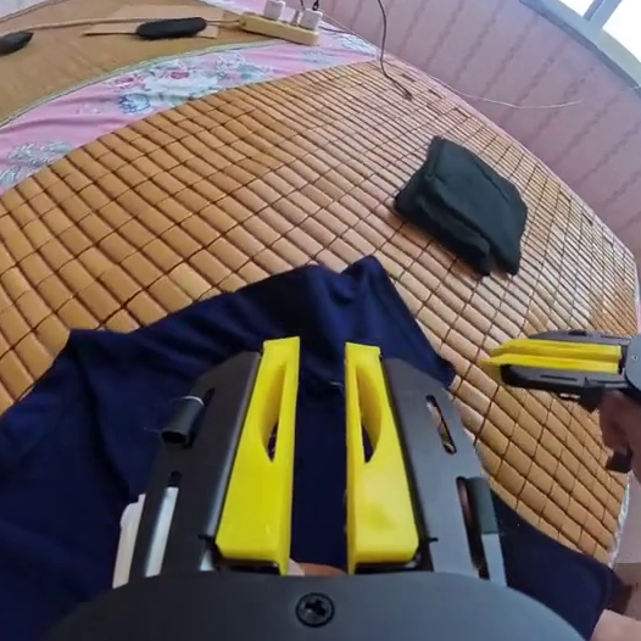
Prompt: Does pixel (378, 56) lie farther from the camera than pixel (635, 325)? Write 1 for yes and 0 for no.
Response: 1

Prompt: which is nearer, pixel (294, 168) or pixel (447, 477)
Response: Pixel (447, 477).

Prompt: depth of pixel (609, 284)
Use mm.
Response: 581mm.

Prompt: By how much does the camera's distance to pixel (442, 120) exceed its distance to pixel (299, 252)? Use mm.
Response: 324mm.

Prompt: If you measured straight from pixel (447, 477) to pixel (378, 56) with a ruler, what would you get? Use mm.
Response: 1078mm.

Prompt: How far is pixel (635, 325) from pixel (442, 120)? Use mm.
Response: 618mm.

